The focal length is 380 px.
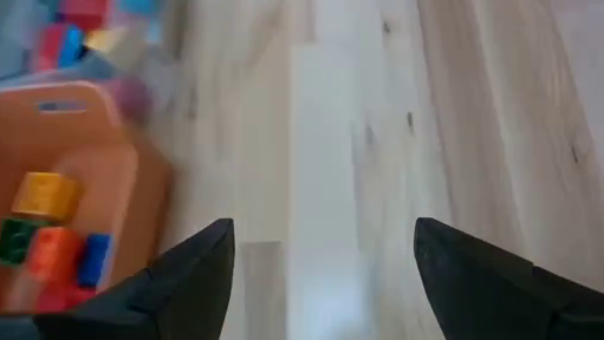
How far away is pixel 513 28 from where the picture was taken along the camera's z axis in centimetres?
24.9

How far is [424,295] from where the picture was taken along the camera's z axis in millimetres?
209

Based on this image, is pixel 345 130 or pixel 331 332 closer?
pixel 331 332

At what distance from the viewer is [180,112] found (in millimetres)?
301

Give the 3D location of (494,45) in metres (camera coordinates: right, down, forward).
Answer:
(0.123, -0.080, 0.248)

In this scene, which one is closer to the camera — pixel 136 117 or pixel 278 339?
pixel 278 339

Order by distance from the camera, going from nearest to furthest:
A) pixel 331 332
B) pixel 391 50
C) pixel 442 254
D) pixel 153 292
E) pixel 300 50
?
pixel 153 292 → pixel 442 254 → pixel 331 332 → pixel 391 50 → pixel 300 50

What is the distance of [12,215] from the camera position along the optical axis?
285 mm

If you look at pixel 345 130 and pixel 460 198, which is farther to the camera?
pixel 345 130

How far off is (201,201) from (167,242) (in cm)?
3.7

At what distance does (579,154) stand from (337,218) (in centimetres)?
13.8

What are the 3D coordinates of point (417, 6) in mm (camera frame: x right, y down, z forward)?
(82, -117, 274)

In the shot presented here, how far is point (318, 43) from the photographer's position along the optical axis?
11.32 inches

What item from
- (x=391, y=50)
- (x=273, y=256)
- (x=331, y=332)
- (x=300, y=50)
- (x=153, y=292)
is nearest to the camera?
(x=153, y=292)

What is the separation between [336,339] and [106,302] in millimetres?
177

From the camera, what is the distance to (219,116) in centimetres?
28.9

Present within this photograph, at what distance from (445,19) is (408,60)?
0.039m

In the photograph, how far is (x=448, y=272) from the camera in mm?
88

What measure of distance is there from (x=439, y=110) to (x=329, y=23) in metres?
0.110

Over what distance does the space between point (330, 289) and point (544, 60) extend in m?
0.189

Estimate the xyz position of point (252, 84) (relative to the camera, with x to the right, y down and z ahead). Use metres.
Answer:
(-0.038, -0.065, 0.291)

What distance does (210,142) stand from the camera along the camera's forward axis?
0.283 m

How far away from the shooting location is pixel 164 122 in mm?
303
